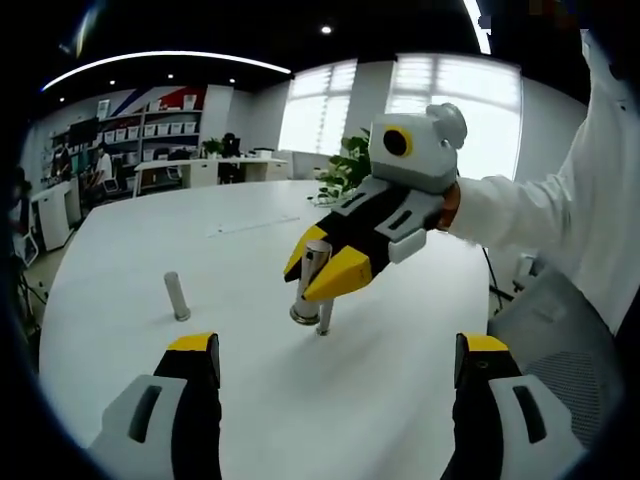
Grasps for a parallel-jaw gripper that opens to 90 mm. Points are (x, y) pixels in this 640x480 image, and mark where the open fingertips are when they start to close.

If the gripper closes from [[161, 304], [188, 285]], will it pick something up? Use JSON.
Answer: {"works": true}

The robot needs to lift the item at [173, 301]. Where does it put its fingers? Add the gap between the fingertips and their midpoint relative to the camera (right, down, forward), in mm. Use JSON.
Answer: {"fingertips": [[162, 299], [190, 291]], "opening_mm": 42, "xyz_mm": [-197, 67, 204]}

